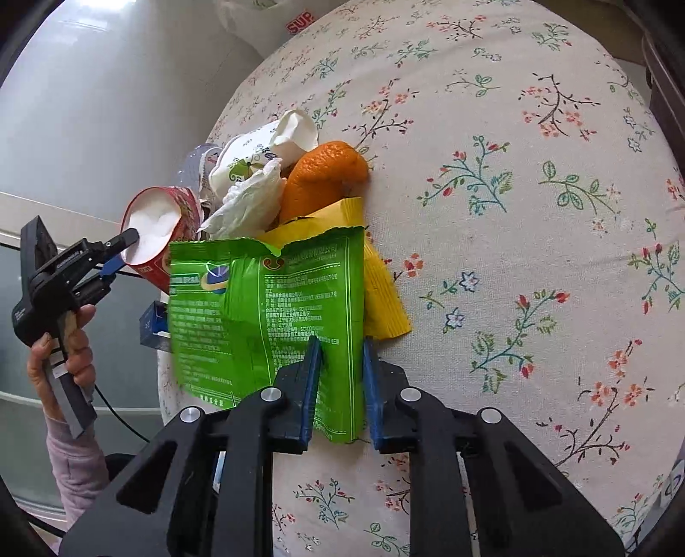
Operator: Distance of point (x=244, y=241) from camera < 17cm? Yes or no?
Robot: yes
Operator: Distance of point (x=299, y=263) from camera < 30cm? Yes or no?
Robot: yes
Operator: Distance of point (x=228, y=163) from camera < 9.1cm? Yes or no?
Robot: no
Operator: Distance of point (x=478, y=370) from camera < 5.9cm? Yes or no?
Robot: no
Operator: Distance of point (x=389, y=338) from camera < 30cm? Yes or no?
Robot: yes
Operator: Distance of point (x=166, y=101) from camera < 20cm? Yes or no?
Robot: no
